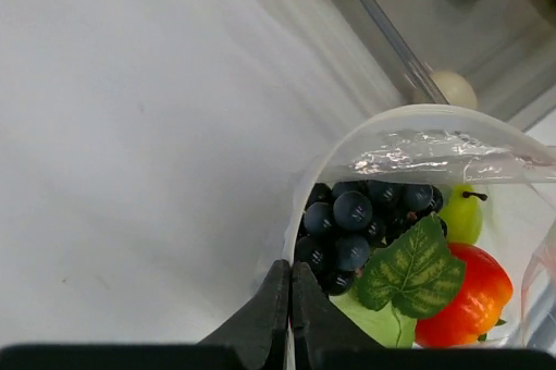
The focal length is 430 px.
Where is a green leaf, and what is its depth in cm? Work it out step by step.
Location: (415, 273)
Endpoints: (367, 308), (450, 251)
Span in pixels = √((450 - 367)² + (308 - 251)²) = 101 px
Physical span ≈ 4.9 cm
Distance from the camera = focal length × physical span / span in pixels = 430 × 4.9 / 101 = 20.9 cm
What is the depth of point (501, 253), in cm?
40.7
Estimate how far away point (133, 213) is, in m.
0.367
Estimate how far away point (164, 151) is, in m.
0.373
